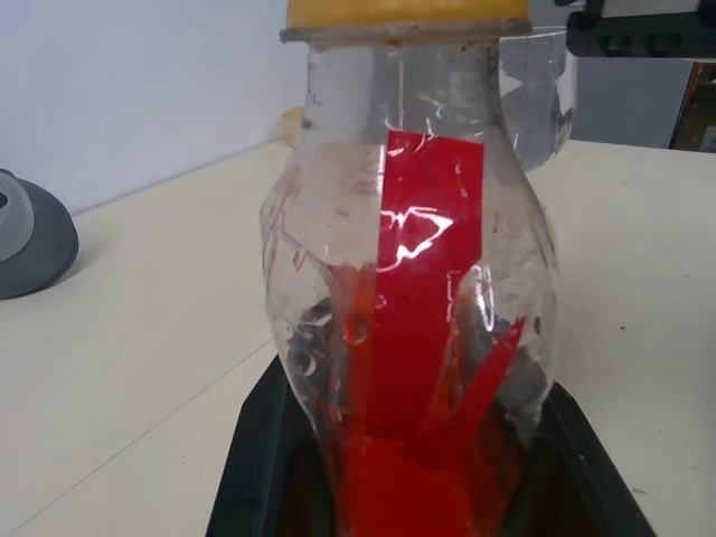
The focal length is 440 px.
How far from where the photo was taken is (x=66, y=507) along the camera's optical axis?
8.54 inches

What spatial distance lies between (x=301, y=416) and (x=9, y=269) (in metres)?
0.420

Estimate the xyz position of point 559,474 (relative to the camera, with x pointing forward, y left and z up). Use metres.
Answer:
(0.063, -0.029, -0.030)

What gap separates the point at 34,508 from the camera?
0.218 m

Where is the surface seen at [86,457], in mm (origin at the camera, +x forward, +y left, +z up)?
(240, 150, -103)

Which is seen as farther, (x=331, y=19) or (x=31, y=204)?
(x=31, y=204)

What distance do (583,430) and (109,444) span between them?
261mm

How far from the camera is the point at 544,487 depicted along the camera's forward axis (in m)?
0.065

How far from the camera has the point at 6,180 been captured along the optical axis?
35.8 centimetres

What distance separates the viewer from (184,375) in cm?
28.7

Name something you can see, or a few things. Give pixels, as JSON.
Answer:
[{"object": "red drink", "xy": [403, 492]}, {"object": "red label", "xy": [431, 269]}]

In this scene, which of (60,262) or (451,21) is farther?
(60,262)

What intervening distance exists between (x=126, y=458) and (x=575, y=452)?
248 millimetres

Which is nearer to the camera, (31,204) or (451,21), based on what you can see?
(451,21)

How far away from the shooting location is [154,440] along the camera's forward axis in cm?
24.6

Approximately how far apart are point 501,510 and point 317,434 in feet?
0.098

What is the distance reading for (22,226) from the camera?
0.361m

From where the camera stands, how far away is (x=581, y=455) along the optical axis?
0.202ft
